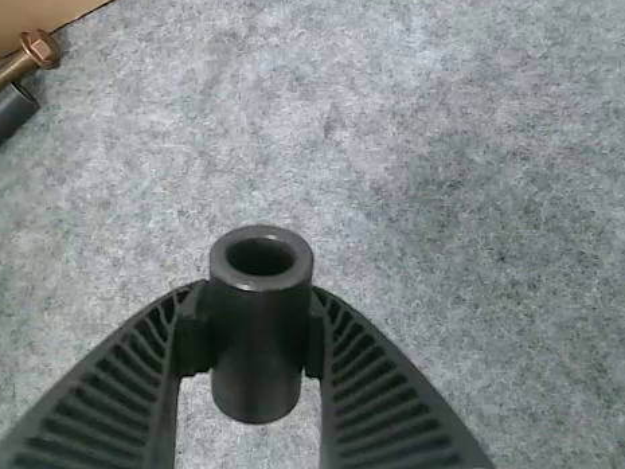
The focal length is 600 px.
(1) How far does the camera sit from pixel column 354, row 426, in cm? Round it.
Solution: It's about 9 centimeters away.
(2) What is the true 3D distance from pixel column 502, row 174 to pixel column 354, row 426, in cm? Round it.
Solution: 15 centimeters or so.
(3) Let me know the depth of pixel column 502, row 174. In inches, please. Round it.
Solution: 9 inches from the camera.
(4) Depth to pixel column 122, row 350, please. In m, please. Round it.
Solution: Pixel column 122, row 350 sits about 0.10 meters away.
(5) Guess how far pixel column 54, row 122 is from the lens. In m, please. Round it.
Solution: I'd say 0.28 meters.
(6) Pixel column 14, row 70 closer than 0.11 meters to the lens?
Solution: nope
